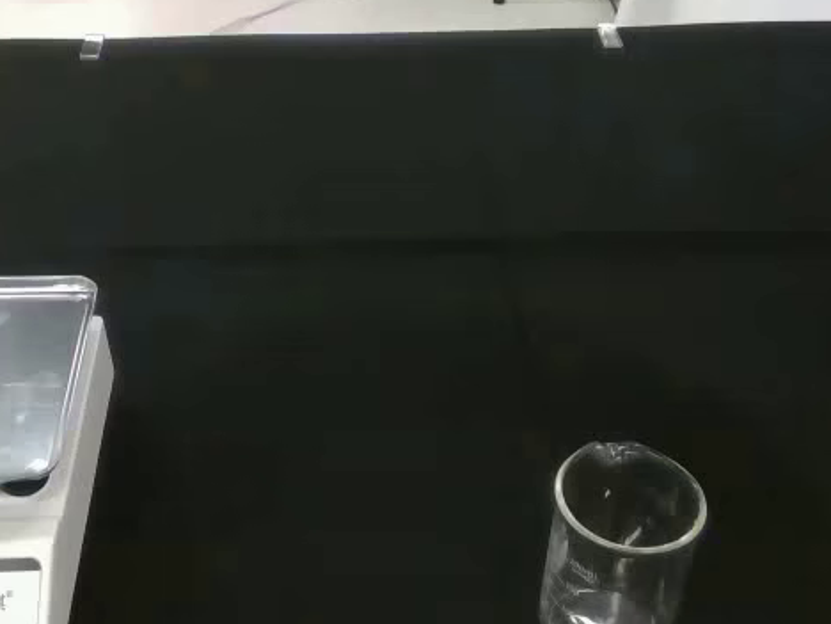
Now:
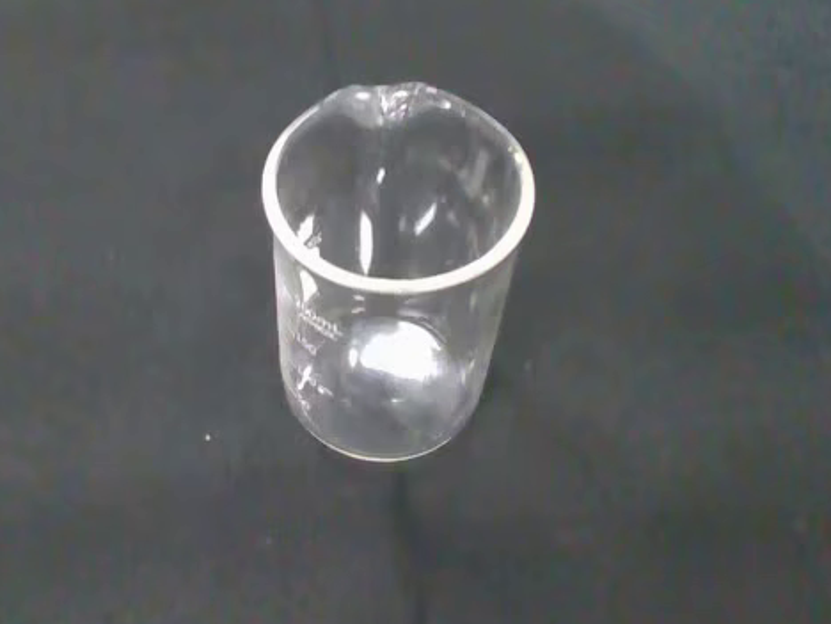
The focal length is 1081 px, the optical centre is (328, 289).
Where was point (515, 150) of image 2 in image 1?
[695, 483]
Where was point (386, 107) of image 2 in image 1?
[614, 454]
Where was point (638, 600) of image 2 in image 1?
out of view
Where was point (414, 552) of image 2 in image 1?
out of view
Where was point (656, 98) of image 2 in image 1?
[767, 459]
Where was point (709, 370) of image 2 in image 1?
out of view
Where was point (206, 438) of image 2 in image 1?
out of view
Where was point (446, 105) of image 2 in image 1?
[652, 455]
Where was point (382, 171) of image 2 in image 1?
[612, 491]
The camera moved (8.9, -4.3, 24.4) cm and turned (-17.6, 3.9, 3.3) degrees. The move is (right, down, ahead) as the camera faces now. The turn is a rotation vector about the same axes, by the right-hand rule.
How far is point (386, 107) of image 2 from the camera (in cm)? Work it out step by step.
In image 1: (614, 454)
Lens distortion: small
Corrected for the turn = (614, 454) rotated by (17.6, -3.9, -3.3) degrees = (536, 105)
Disparity in x = 536 - 386 = 150 px
Pixels from centre = 536 - 328 = 208 px
Depth = (focal length * move right - pixels from centre * move ahead) / disparity = (1081 * 8.9 - 208 * 24.4) / 150 = (9620.9 - 5075.2) / 150 = 4545.7 / 150 = 30.3 cm
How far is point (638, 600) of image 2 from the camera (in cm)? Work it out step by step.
In image 1: out of view, so can't triangulate
Depth: about 31.5 cm
